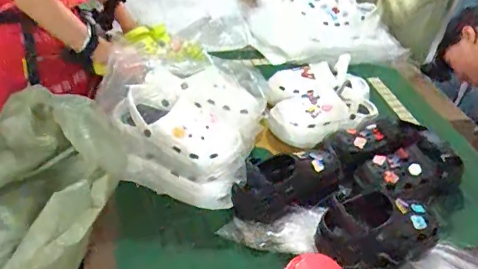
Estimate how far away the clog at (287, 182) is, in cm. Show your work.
Opposite edges: (231, 198), (341, 173)
Real size ≈ 22.3 cm
Size in the image = sqrt((341 - 231)^2 + (198 - 173)^2) = 113 px
Focal length ≈ 460 px
Depth = focal length * real size / size in the image = 460 * 22.3 / 113 = 90.8 cm
